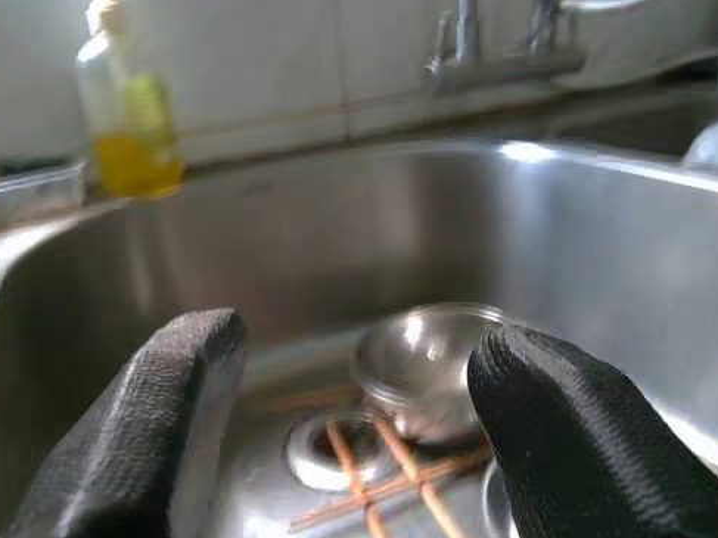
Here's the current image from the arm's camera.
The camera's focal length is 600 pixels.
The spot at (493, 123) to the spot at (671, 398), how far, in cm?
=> 31.9 cm
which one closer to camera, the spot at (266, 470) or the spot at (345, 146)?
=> the spot at (266, 470)
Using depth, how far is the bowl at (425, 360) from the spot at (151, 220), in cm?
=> 27.3 cm
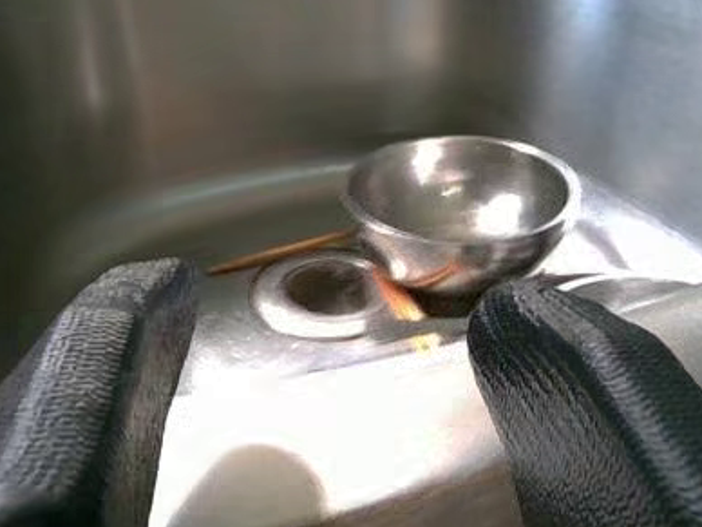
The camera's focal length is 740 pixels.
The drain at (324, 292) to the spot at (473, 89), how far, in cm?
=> 20.4 cm
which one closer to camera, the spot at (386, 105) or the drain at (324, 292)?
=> the drain at (324, 292)
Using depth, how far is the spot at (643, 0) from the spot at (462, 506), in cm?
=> 46.4 cm
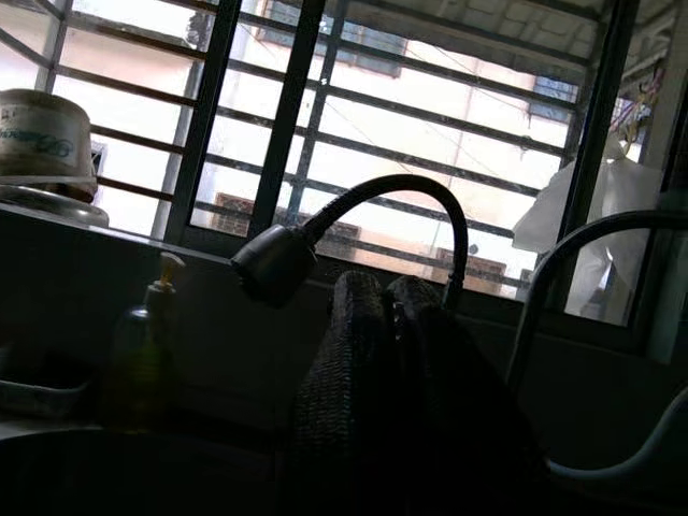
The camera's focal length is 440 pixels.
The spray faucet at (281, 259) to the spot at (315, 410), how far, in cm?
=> 23.6 cm
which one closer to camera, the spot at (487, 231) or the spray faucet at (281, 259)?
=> the spray faucet at (281, 259)
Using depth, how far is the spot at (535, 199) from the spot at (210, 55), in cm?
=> 53.0 cm
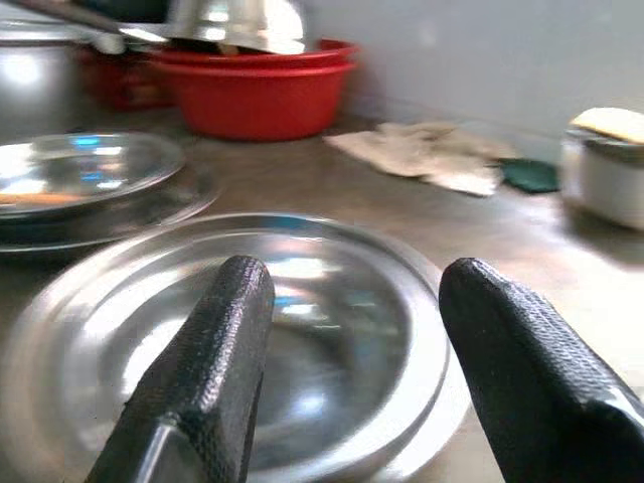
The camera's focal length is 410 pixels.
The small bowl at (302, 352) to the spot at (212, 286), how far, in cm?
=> 12.6 cm
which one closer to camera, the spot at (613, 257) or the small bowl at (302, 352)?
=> the small bowl at (302, 352)
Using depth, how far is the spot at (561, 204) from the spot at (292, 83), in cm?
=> 32.7 cm
